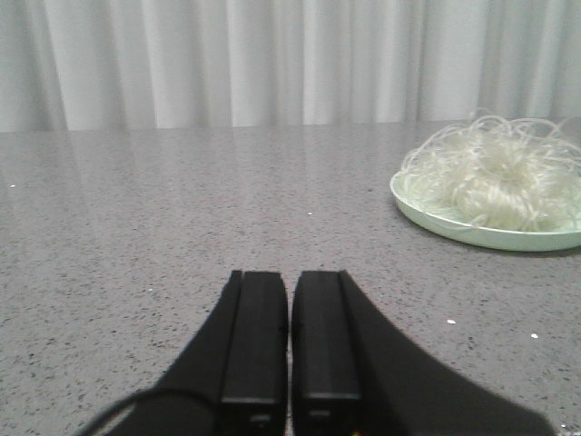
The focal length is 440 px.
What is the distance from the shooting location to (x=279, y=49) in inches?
29.92

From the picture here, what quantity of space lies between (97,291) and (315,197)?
22.6 centimetres

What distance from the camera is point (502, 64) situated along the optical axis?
0.78 metres

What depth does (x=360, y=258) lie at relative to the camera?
0.33 metres

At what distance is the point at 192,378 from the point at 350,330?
0.109 ft

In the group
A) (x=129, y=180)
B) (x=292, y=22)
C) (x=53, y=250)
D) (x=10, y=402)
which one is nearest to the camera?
(x=10, y=402)

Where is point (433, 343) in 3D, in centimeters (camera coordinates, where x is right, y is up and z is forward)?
(7.8, -8.0, 24.5)

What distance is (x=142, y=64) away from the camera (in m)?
0.76

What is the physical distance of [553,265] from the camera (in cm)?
31.7

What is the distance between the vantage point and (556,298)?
0.28 meters

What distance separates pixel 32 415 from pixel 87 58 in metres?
0.67

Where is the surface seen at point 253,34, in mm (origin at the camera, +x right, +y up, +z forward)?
(-62, 269, 739)

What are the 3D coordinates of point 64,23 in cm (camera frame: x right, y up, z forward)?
(-36.2, 27.9, 71.9)

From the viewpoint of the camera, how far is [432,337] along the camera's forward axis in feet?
0.82

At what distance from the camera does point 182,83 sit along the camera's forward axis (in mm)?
769

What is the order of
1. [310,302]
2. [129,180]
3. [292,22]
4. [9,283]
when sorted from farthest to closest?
[292,22]
[129,180]
[9,283]
[310,302]

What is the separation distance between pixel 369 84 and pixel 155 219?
511 mm

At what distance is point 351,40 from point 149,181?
440 mm

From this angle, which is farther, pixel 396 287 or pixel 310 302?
pixel 396 287

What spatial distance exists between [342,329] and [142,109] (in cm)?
76.7

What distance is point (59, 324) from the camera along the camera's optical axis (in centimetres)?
26.9

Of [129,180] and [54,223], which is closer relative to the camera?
[54,223]

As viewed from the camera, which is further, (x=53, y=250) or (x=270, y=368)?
(x=53, y=250)
